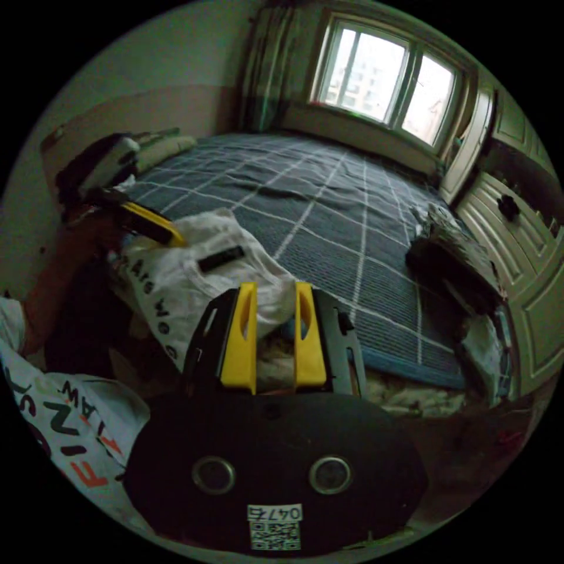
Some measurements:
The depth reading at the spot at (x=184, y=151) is 850 mm.
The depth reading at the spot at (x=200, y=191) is 527 mm.
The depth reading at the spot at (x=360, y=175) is 925 mm.
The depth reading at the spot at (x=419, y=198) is 960 mm.
